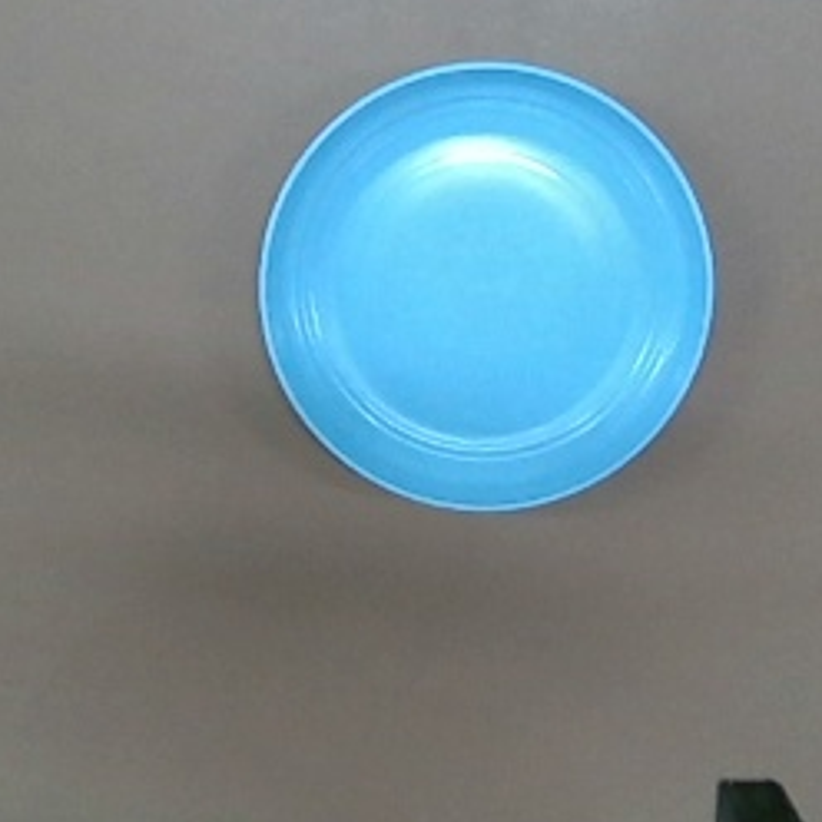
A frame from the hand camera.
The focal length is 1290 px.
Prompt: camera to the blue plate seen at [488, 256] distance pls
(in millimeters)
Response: Roughly 576 mm.

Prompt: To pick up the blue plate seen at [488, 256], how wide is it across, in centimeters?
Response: Probably around 19.7 cm.

